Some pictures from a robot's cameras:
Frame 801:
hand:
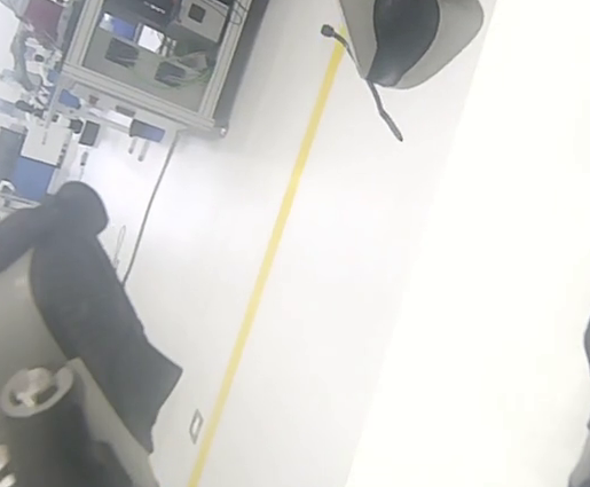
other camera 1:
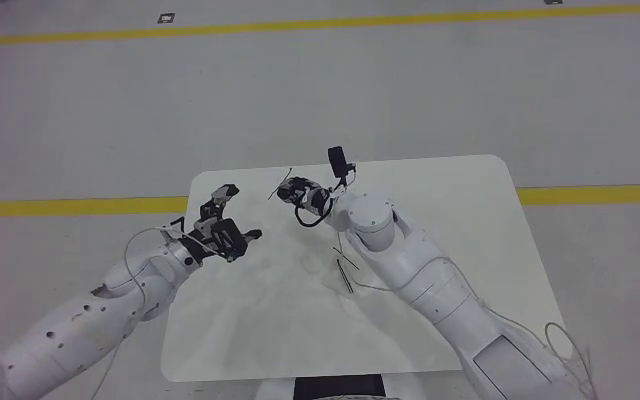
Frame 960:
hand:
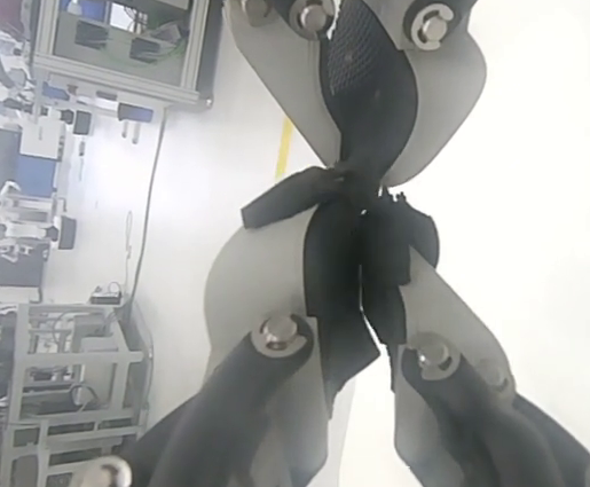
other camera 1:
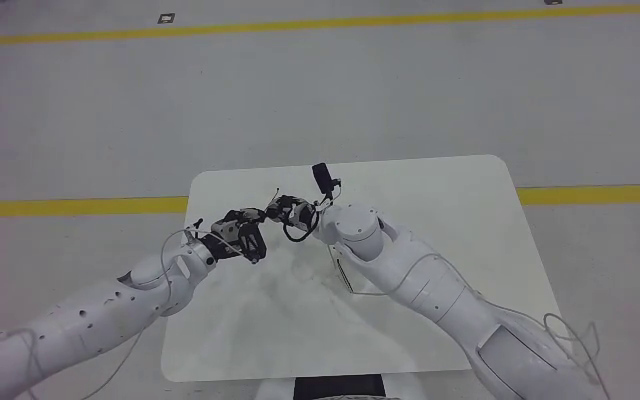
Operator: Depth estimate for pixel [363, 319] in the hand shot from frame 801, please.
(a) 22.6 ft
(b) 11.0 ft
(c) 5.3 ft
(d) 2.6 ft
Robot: c
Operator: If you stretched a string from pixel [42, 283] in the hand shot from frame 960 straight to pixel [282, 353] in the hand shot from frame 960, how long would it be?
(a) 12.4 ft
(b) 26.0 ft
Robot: b
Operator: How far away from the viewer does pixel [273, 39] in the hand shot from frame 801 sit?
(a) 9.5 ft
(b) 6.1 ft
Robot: a
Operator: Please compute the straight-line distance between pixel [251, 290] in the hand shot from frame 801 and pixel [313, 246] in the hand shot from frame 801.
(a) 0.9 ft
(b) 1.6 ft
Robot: b
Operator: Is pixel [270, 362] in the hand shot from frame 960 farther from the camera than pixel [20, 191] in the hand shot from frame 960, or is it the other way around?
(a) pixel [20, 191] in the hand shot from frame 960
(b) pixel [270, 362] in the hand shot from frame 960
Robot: a
